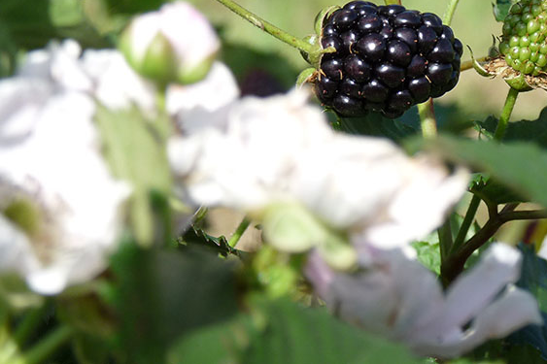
Which one's nearer, the unripe green blackberry at <530, 35> or the white blossom at <312, 170>? The white blossom
Find the true width of the blackberry at <384, 60>. [m] 0.021 metres
Tell me the distance from the viewpoint to the blackberry at <384, 60>. [m] 0.283 metres
What's the real length of the white blossom at <312, 170>, longest dimension in m? 0.036 metres
